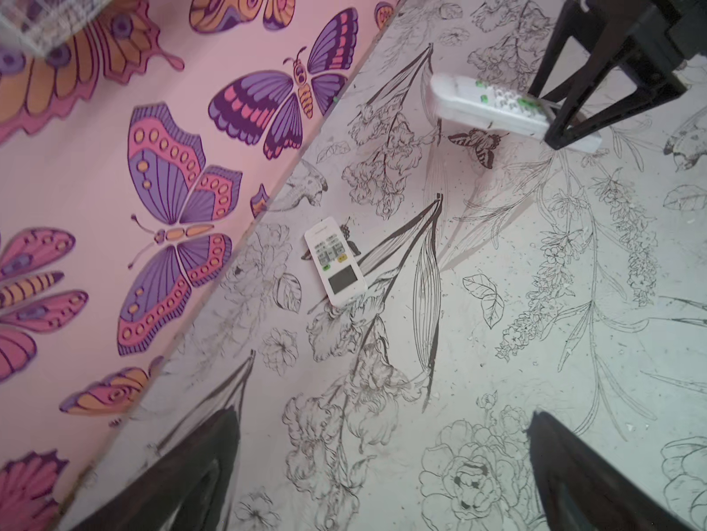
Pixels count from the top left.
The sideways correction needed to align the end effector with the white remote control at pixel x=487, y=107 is 9 centimetres right.
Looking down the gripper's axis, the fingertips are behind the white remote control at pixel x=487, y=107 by 20 centimetres.
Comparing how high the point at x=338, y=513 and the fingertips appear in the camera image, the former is lower.
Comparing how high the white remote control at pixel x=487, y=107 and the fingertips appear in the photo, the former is higher.
